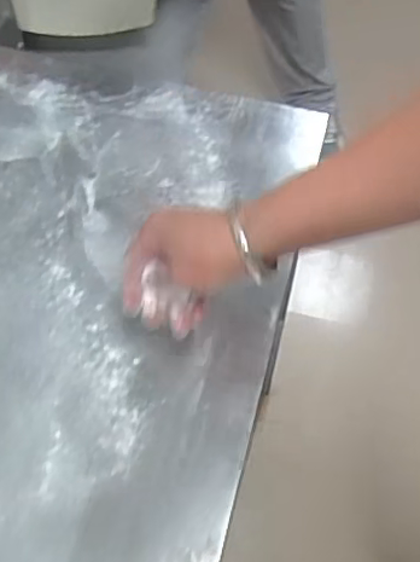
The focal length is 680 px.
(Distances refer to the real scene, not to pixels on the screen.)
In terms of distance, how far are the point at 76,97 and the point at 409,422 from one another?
0.88 m

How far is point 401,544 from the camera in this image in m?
1.25

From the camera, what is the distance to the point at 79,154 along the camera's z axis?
0.69 m

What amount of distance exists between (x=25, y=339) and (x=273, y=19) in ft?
3.58

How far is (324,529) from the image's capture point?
1.27 m

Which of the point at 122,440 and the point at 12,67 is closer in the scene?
the point at 122,440

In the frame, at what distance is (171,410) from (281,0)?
1.08 meters

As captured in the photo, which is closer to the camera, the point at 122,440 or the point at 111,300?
the point at 122,440

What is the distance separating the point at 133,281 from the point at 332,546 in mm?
930

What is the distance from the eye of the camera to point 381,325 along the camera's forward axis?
126.6cm

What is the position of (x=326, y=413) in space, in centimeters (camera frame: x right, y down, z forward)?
(22.3, 25.0, 129.1)

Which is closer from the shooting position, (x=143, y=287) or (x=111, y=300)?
(x=143, y=287)

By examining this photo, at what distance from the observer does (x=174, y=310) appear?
20.59 inches

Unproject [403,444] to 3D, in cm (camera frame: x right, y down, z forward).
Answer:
(36.5, 30.3, 127.0)

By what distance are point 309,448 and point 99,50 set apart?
83.0cm

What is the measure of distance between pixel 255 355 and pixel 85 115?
1.070ft

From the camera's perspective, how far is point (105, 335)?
0.59 m

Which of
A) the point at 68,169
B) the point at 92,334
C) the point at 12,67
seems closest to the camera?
the point at 92,334

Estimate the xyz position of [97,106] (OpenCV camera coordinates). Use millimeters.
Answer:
(-121, -188, 724)

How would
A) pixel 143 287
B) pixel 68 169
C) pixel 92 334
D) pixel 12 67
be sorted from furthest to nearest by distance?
pixel 12 67, pixel 68 169, pixel 92 334, pixel 143 287

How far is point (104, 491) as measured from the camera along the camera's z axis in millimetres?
524

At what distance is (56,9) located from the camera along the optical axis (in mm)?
1056

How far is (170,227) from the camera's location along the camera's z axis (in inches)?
18.80
